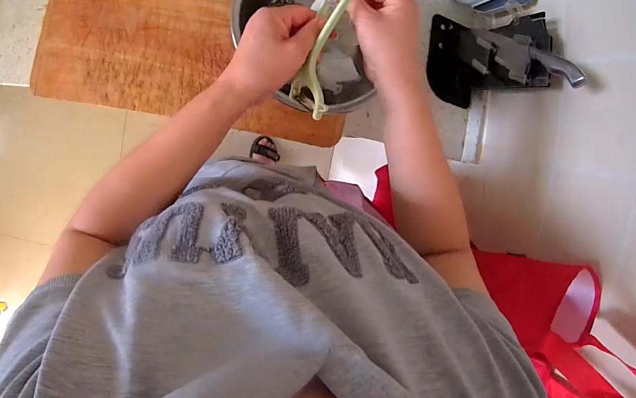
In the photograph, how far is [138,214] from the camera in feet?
0.93

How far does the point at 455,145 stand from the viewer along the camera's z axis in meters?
0.63

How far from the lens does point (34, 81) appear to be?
1.276 feet

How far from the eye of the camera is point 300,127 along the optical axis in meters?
0.51

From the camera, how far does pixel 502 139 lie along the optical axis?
553mm

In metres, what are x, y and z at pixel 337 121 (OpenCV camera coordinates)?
(0.030, -0.112, 0.522)

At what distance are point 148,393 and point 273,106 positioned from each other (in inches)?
16.61

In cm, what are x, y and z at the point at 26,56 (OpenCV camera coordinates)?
(-44.1, -22.4, 39.0)

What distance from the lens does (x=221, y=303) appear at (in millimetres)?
200

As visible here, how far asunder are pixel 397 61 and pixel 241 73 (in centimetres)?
13.6

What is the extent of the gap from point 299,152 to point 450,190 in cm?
109.6

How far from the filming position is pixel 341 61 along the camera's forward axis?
45.4 cm

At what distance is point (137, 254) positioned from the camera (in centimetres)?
21.4

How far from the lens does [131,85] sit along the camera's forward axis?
17.17 inches

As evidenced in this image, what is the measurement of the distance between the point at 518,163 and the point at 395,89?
1.071 ft

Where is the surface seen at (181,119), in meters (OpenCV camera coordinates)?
(-0.111, -0.066, 0.276)
